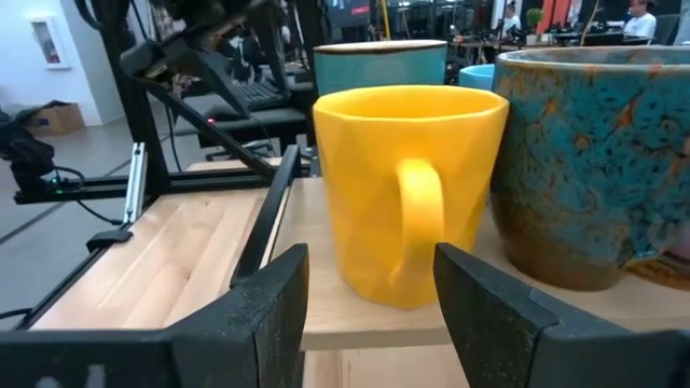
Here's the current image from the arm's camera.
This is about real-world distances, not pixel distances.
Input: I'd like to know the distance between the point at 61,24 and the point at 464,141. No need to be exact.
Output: That's roughly 18 feet.
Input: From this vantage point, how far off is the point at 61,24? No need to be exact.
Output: I'd say 13 feet.
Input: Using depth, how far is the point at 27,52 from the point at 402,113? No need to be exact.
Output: About 18 feet apart.
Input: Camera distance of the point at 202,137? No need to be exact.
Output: Approximately 3 feet.
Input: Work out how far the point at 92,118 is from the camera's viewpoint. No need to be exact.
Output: It's roughly 14 feet from the lens.
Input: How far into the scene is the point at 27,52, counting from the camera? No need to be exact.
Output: Around 13 feet.
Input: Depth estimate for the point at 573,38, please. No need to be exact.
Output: Somewhere near 12 feet.
